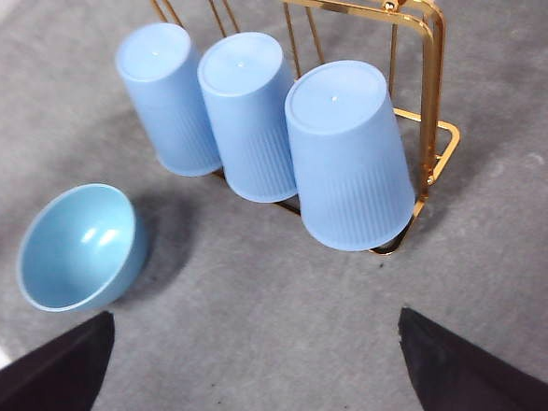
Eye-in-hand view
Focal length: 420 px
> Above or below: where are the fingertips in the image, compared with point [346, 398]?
above
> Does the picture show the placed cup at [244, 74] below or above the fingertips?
above
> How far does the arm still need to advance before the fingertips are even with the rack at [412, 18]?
12.2 centimeters
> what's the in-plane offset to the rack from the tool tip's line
7.4 centimeters to the right; 9.0 centimeters up
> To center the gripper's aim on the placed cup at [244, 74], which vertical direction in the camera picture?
up
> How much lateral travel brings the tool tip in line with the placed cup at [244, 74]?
0.8 centimeters to the left
